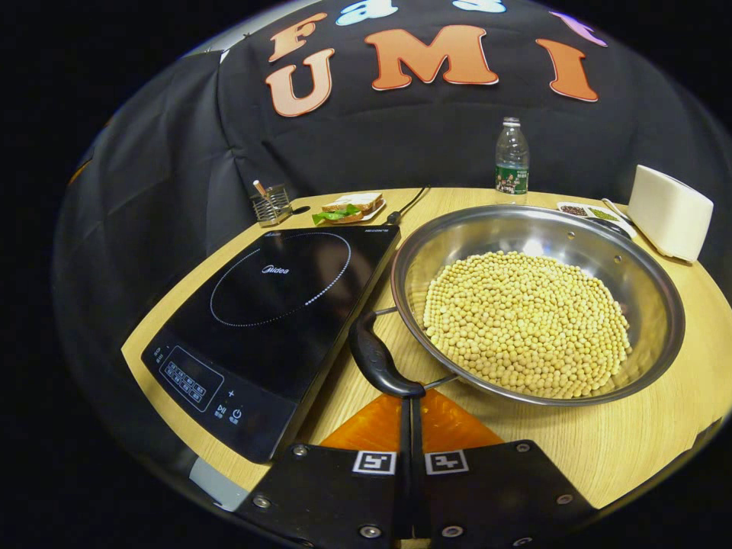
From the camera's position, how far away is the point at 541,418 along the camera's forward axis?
0.120 m

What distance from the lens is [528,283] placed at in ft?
0.780

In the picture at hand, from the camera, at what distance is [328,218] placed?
1.640 feet

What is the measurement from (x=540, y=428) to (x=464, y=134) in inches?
29.29

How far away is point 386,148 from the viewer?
26.42 inches

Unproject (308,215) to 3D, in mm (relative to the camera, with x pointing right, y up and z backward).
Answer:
(-161, 180, -640)

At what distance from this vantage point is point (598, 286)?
0.630 feet

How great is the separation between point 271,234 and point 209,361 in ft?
0.995

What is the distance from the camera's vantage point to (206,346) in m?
0.208

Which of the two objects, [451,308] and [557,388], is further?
[451,308]

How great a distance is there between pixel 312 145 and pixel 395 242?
691mm

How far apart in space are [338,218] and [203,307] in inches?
12.73

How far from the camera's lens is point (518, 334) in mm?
190

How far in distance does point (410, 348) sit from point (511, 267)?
6.73 inches

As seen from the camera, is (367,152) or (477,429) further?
(367,152)

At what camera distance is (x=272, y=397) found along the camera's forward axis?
0.489 ft

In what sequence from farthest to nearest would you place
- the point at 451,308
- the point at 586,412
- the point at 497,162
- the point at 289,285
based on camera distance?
the point at 497,162
the point at 289,285
the point at 451,308
the point at 586,412

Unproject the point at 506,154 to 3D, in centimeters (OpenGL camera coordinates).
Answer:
(23.2, 24.2, -32.6)

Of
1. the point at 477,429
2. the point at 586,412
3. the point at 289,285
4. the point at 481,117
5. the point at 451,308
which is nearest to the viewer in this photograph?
the point at 477,429

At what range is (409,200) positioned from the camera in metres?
0.575

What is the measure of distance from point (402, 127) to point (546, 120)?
428mm

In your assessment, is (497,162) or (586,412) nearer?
(586,412)

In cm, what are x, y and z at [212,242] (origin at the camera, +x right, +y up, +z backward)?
(-64.6, 14.8, -86.7)
